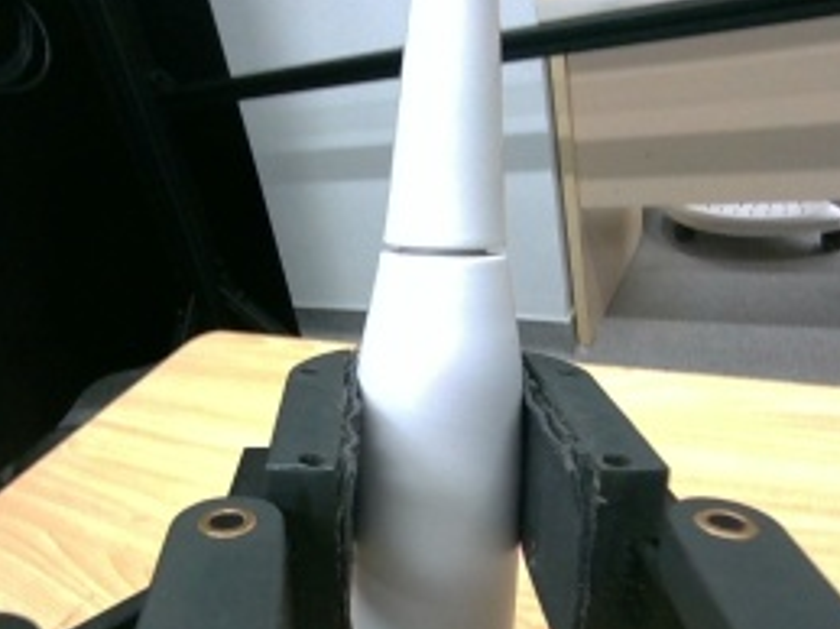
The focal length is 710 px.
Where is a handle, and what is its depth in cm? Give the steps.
Pixel: (432, 465)
Opposite edges: (358, 364), (520, 369)
Span in the image = √((520 - 358)² + (369 - 364)²) = 162 px
Actual span ≈ 2.2 cm
Distance = focal length × actual span / span in the image = 710 × 2.2 / 162 = 9.6 cm
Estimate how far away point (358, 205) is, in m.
1.479
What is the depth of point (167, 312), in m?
1.573
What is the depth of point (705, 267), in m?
1.685
